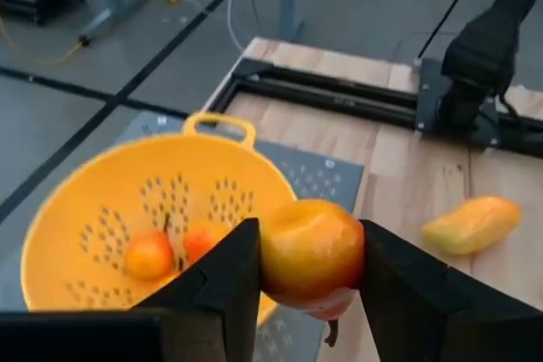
1. How broad is the orange-red round fruit at (310, 250)?
About 2.4 centimetres
2. What is the distance between the camera and the orange-red round fruit at (310, 250)?
About 8.3 centimetres
